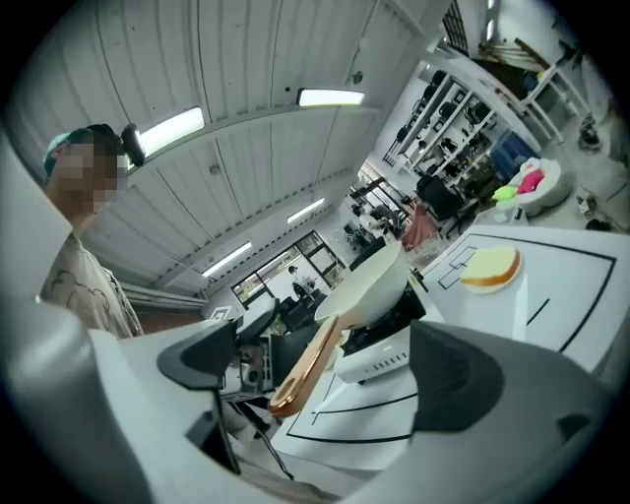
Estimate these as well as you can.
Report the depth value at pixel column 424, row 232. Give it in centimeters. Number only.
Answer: 213.0
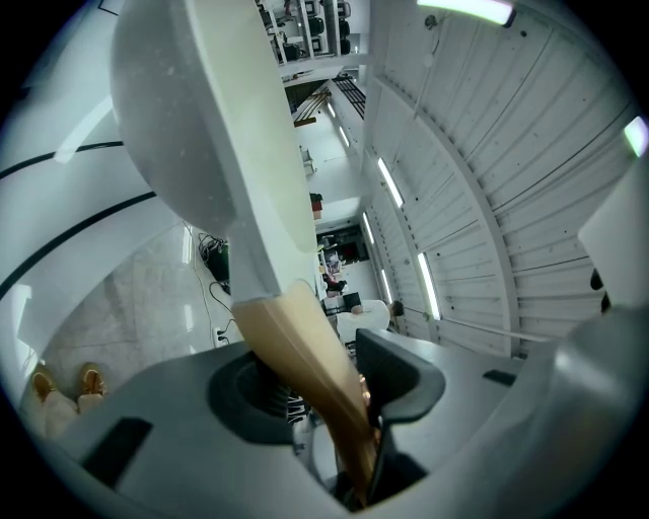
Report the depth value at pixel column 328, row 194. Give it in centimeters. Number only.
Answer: 450.3
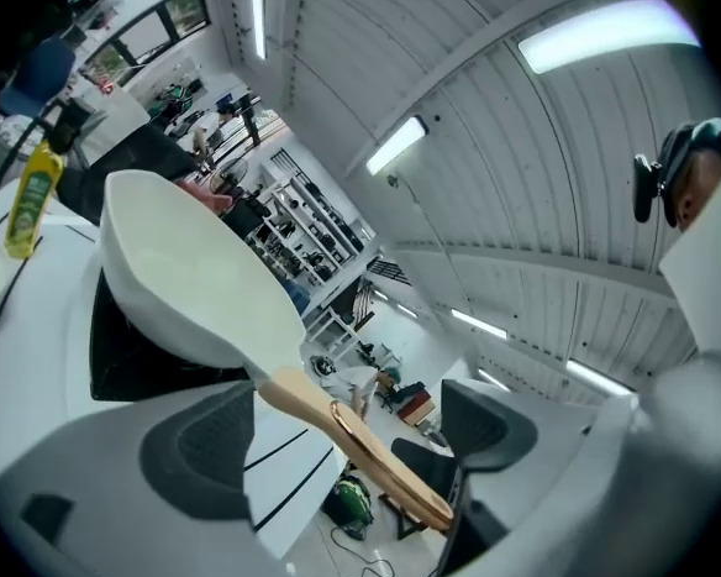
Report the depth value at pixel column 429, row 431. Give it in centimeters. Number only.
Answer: 429.7
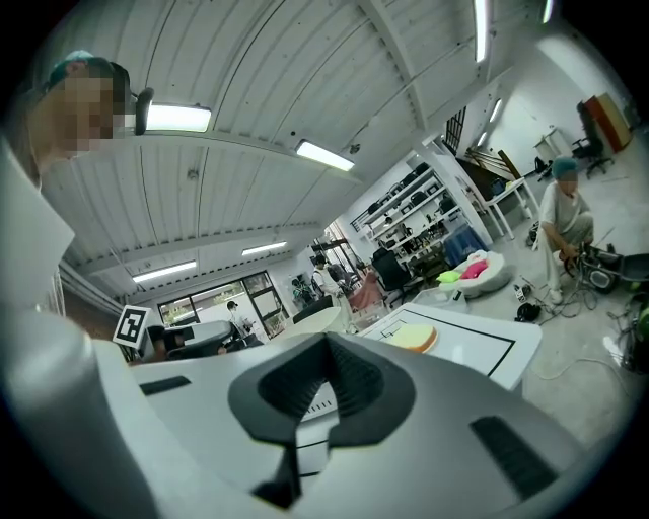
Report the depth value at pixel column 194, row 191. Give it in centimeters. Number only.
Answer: 153.9
